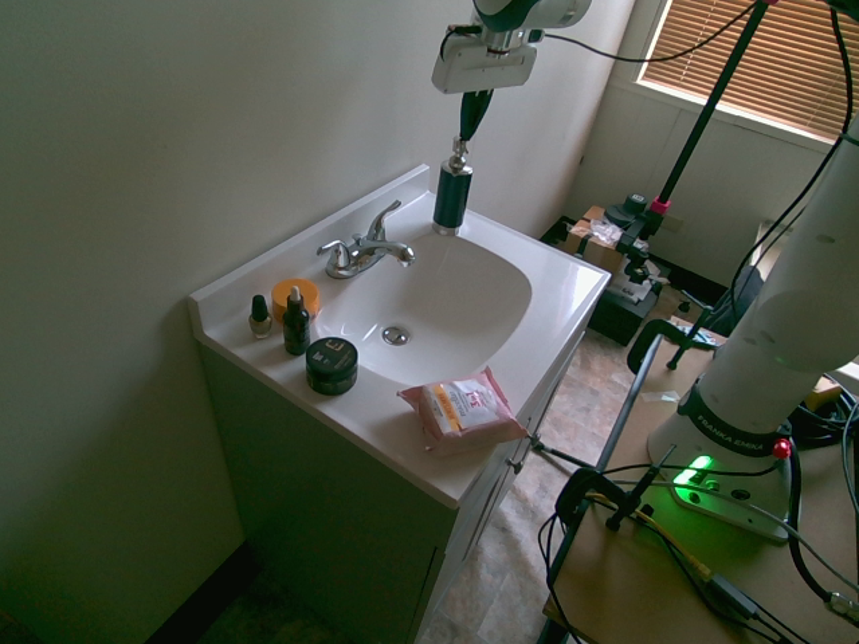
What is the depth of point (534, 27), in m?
0.729
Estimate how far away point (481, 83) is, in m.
0.880
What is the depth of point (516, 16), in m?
0.677
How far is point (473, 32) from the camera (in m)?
0.815
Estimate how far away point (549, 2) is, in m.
0.691
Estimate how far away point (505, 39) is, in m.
0.816
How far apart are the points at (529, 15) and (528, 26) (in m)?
0.027
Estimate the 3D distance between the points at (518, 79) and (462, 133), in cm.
13.1
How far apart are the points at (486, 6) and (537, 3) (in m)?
0.065
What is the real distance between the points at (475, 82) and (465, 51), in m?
0.065
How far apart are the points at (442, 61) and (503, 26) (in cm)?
15.1
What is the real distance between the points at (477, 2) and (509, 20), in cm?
5.2
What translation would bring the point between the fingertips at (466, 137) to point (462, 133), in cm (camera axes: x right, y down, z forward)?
-0.8, -0.5, -0.7
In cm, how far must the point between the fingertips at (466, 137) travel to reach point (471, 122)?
3.7
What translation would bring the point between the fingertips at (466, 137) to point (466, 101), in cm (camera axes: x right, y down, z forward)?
-0.4, -4.3, -5.6
